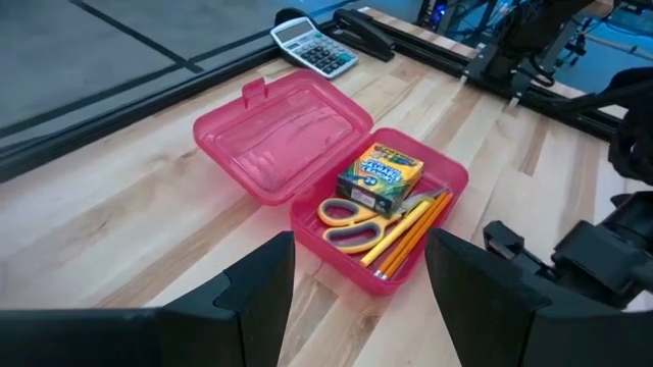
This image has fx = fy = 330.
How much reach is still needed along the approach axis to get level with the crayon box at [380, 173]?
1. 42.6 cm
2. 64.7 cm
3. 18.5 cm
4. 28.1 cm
4
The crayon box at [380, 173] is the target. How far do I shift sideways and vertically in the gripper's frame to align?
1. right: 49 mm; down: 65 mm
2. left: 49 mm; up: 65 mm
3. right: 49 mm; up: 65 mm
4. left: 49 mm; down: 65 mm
1
